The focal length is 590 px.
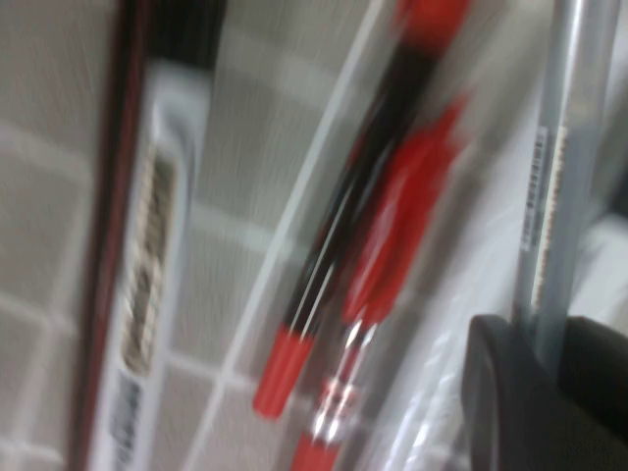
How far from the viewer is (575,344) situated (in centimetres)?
10.0

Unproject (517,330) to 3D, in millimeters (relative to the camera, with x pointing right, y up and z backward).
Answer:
(36, -15, -102)

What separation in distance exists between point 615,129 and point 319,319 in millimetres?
101

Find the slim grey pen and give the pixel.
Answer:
(554, 167)

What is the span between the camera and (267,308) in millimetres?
181

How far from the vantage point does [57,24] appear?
6.11 inches

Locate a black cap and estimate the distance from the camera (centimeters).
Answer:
(184, 33), 14.7 centimeters

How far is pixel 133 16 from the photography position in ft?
0.493

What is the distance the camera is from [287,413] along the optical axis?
7.47 inches

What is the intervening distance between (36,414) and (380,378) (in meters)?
0.108

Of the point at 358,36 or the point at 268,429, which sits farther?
the point at 268,429

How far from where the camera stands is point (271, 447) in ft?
0.631

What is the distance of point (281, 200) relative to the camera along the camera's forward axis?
172mm

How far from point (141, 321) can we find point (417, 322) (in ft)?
0.264

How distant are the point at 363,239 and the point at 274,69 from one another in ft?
0.174

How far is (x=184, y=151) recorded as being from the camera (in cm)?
15.5

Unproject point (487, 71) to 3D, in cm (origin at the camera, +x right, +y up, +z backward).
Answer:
(4.9, 4.6, -16.1)
